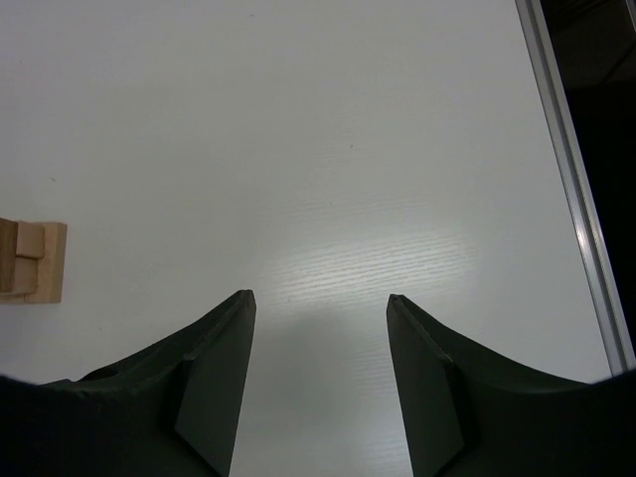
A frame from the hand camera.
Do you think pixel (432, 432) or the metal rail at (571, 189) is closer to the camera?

pixel (432, 432)

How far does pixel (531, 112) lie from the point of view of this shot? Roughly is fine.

0.40 metres

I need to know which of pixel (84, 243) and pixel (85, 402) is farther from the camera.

pixel (84, 243)

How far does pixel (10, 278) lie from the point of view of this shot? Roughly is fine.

0.32 metres

